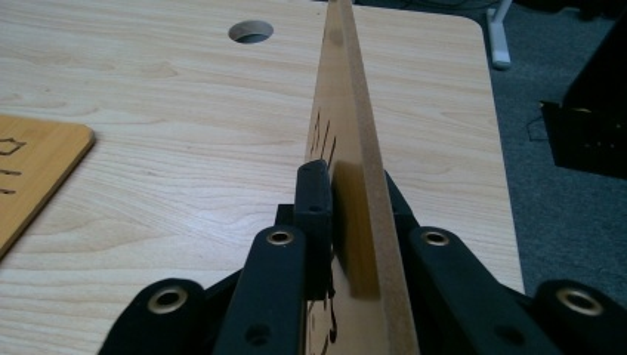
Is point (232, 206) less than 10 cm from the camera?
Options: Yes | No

No

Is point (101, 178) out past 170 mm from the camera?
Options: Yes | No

Yes

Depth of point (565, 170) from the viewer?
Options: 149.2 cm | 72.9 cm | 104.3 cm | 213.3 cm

104.3 cm

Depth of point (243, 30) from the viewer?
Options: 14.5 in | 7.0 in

14.5 in

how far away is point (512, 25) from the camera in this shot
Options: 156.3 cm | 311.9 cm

156.3 cm

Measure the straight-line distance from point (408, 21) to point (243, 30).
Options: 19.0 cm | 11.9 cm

19.0 cm

